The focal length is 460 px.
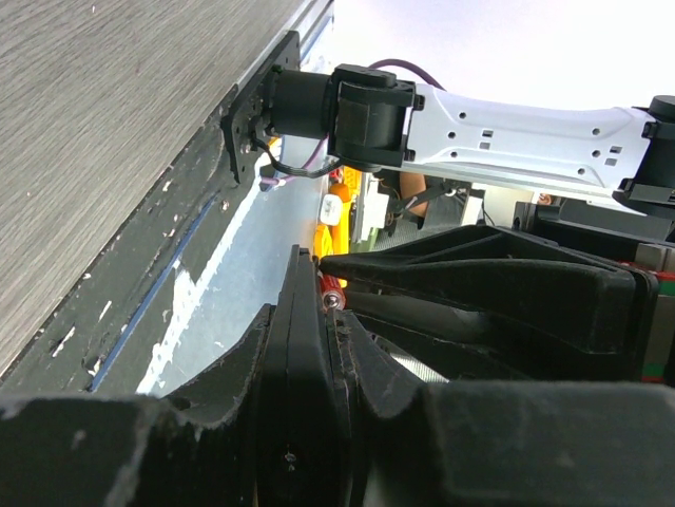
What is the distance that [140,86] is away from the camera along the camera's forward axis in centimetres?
25.5

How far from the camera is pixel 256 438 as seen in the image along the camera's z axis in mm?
63

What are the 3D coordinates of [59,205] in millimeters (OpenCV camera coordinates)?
(-132, -23, 210)

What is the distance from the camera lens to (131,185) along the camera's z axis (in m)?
0.265

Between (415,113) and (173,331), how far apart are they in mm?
274

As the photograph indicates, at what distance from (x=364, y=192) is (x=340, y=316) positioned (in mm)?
1298

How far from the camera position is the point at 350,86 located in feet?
1.318

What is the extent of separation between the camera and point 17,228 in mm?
188

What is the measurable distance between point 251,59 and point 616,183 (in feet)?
1.105

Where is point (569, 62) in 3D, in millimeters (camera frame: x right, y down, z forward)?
(328, -271, 658)

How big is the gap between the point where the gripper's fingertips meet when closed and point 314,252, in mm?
713

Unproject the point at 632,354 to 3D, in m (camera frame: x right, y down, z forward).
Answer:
(0.080, 0.027, 0.126)

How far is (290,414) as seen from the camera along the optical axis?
0.073 metres

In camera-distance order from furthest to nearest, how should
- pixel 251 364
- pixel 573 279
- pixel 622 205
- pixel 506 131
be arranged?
1. pixel 622 205
2. pixel 506 131
3. pixel 573 279
4. pixel 251 364

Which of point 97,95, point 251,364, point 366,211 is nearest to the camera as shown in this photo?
point 251,364

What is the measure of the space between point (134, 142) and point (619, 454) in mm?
277

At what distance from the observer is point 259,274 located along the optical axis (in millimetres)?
557

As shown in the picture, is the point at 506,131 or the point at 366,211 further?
the point at 366,211

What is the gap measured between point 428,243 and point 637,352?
9.7cm

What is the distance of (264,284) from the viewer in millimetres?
588

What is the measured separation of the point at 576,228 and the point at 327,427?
14.6 cm

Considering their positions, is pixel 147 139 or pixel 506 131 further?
pixel 506 131

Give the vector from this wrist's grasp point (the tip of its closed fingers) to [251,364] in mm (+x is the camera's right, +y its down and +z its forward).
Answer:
(-7, 3, -59)

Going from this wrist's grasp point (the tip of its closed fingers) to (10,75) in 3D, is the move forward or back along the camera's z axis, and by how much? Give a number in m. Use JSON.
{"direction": "forward", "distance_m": 0.022}

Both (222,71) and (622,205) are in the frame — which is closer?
(222,71)

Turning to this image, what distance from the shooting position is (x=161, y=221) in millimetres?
307

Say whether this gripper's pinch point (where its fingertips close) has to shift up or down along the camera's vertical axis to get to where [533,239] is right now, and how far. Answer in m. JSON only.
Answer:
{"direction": "up", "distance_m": 0.024}
